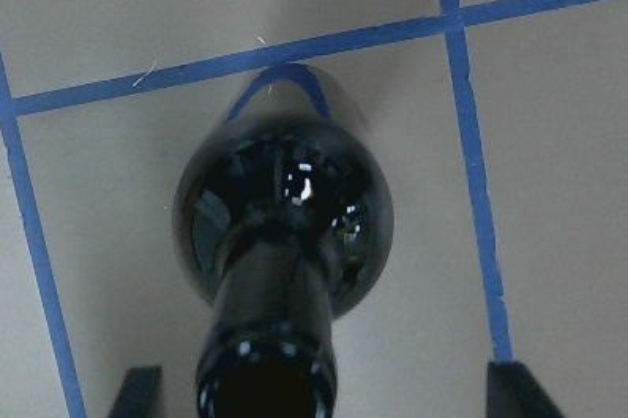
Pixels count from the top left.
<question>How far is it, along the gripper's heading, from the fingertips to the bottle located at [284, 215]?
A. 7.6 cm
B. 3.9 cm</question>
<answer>B</answer>
